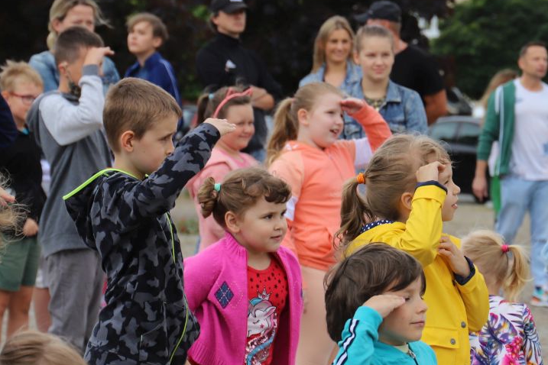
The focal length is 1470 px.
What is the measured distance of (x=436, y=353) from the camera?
212 inches

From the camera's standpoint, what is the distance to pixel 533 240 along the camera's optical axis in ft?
39.2

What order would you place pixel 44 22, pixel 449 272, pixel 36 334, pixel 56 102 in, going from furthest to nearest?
pixel 44 22 > pixel 56 102 > pixel 449 272 > pixel 36 334

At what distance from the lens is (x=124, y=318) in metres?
5.12

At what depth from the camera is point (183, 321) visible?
206 inches

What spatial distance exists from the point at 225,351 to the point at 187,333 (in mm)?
364

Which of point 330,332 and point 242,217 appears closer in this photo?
point 330,332

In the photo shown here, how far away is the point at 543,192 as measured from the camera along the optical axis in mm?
11883

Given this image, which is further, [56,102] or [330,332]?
[56,102]

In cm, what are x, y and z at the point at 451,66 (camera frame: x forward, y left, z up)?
(1863, -225, 148)

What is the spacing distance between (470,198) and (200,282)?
20.6m

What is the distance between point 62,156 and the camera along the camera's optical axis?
7574 mm

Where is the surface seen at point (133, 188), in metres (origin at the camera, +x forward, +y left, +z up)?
(4.95, 0.47, -0.02)

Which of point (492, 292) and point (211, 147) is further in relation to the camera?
point (492, 292)

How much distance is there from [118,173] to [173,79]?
439 centimetres

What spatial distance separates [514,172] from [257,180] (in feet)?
21.9

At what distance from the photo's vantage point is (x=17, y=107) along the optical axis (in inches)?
333

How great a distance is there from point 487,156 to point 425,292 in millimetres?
6986

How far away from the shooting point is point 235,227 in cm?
563

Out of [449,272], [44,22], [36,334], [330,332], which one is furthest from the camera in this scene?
[44,22]

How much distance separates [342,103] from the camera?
7.13 metres

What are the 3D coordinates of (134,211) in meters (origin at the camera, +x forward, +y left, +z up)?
(4.94, 0.47, -0.10)

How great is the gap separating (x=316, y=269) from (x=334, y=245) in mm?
799
